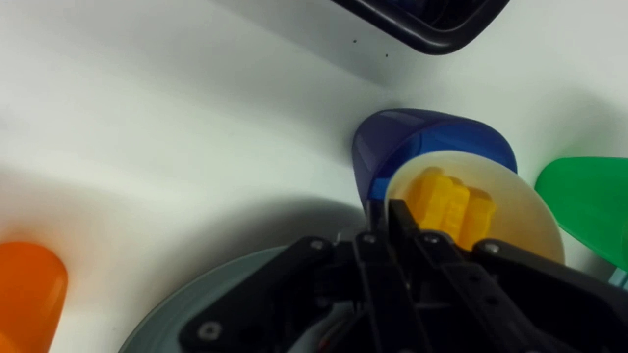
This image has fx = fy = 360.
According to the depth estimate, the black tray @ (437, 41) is 213 mm from the camera.
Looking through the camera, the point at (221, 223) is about 242 mm away.
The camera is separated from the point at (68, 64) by 196 mm.
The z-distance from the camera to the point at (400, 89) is 245 mm.
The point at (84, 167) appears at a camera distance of 213 mm.
